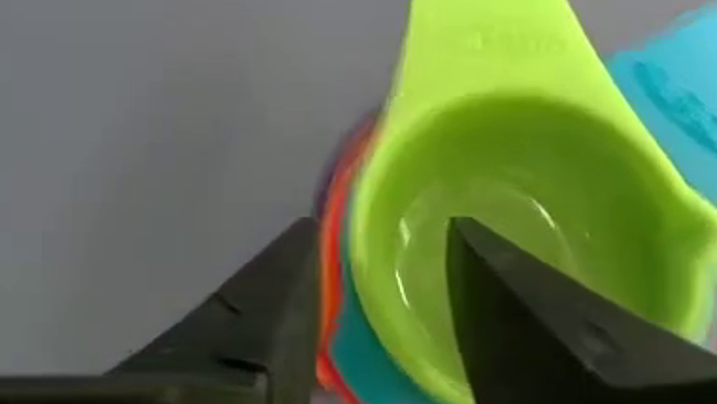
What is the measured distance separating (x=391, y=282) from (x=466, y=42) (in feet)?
0.15

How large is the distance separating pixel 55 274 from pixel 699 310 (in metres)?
0.14

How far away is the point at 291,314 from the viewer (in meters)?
0.07

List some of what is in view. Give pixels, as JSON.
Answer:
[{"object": "green cup", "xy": [514, 235]}]

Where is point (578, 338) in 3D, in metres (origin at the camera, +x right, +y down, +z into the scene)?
(0.024, 0.015, 0.070)

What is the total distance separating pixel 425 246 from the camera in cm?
11.3

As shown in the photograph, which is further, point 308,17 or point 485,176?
point 308,17

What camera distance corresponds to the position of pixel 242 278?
82mm

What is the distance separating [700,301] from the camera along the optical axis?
0.342ft

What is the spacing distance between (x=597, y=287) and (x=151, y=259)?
10.7 centimetres

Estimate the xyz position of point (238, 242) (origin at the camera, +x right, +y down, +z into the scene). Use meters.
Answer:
(-0.032, 0.010, 0.164)

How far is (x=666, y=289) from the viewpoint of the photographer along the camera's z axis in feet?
0.35

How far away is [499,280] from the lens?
0.281ft

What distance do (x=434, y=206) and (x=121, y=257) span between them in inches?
3.50

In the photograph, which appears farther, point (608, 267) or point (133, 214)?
point (133, 214)

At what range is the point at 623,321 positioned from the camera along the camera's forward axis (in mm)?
73

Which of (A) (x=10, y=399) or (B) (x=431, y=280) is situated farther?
(B) (x=431, y=280)

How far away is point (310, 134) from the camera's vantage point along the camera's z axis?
17.3 cm
